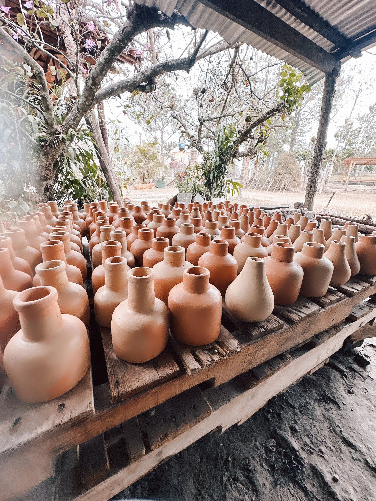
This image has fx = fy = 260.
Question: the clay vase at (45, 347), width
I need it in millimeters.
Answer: 136 millimeters

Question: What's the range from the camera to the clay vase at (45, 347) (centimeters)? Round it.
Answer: 42 centimeters

